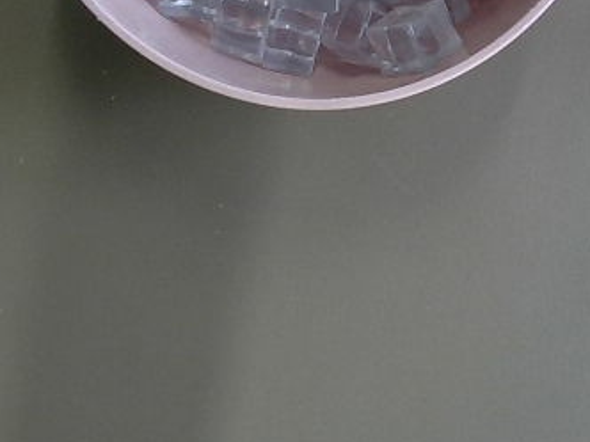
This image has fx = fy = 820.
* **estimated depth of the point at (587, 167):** 353 mm
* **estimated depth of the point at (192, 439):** 374 mm
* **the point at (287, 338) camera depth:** 368 mm
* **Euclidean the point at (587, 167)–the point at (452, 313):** 87 mm
